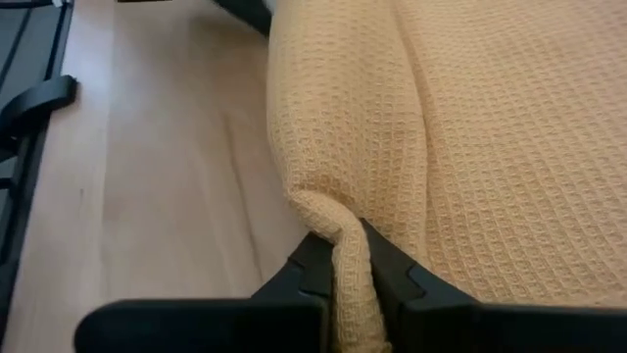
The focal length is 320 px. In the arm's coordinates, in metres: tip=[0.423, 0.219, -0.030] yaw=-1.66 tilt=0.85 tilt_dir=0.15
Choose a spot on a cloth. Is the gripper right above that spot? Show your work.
Cloth: at (348, 246)
Where the gripper would land: (345, 232)
Offset right in the picture ≈ 0.005 m
Offset up in the picture ≈ -0.013 m
Picture right, in the arm's axes = (cos(yaw), sin(yaw)) = (cos(-1.66), sin(-1.66)) = (-0.089, -0.996)
Picture up, in the arm's axes = (-sin(yaw), cos(yaw)) = (0.996, -0.089)
Move = offset right × picture right + offset up × picture up = 0.005 × (-0.089, -0.996) + (-0.013) × (0.996, -0.089) = (-0.013, -0.004) m
Goal = tip + move = (0.423, 0.219) + (-0.013, -0.004) = (0.410, 0.215) m
Length of the move = √((-0.013)² + (-0.004)²) = 0.014 m
Lined up (within 0.02 m)? 0.014 < 0.02, so yes
